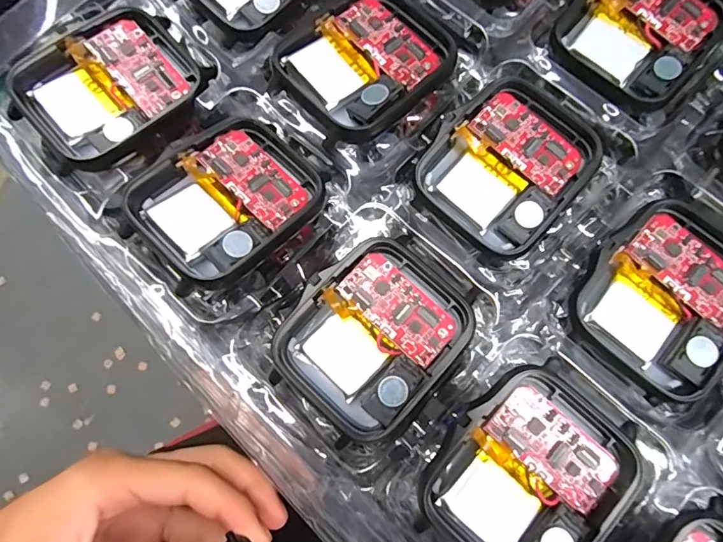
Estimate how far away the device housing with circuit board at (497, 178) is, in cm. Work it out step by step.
Opposite edges: (555, 104), (456, 230)
True size ≈ 4.3 cm
Apparent size = √((555 − 456)² + (230 − 104)²) = 160 px
Focal length ≈ 460 px
Depth = focal length × true size ÷ apparent size = 460 × 4.3 ÷ 160 = 12.4 cm
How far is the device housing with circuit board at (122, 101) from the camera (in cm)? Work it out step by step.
Opposite edges: (47, 155), (187, 50)
True size ≈ 4.8 cm
Apparent size = √((187 − 47)² + (155 − 50)²) = 175 px
Depth = focal length × true size ÷ apparent size = 460 × 4.8 ÷ 175 = 12.6 cm
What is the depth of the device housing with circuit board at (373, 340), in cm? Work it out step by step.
Opposite edges: (429, 270), (312, 405)
True size ≈ 4.4 cm
Apparent size = √((429 − 312)² + (405 − 270)²) = 179 px
Depth = focal length × true size ÷ apparent size = 460 × 4.4 ÷ 179 = 11.3 cm
